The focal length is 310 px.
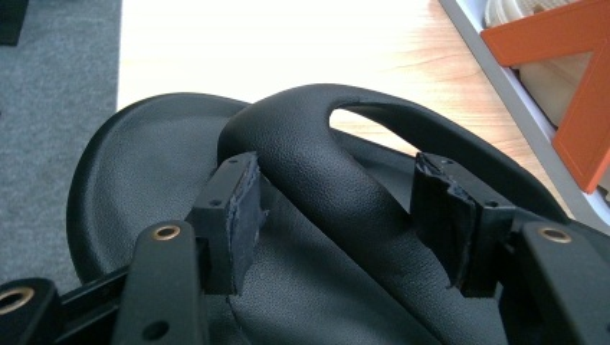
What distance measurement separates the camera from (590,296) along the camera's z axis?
0.049 m

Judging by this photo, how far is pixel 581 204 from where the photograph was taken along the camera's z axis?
0.640ft

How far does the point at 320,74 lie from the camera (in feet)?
0.670

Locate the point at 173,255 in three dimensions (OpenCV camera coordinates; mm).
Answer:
(-26, 16, 61)

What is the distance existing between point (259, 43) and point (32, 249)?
834mm

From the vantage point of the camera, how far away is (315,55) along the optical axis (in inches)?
8.33

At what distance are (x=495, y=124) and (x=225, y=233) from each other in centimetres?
22.3

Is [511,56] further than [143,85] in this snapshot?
Yes

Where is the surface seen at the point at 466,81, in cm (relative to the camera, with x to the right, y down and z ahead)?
(12.5, -7.1, 24.0)

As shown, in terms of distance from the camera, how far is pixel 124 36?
0.179m

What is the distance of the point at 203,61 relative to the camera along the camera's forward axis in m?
0.185

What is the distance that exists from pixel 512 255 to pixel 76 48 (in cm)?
127.5

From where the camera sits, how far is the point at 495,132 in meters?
0.219

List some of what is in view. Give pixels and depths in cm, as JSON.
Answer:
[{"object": "strap", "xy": [338, 178], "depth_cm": 9.8}]

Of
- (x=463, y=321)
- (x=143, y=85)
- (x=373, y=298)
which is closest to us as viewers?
(x=463, y=321)

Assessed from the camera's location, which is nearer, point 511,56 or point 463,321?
point 463,321

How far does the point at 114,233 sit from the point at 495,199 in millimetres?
121

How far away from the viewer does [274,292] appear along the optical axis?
0.407 ft
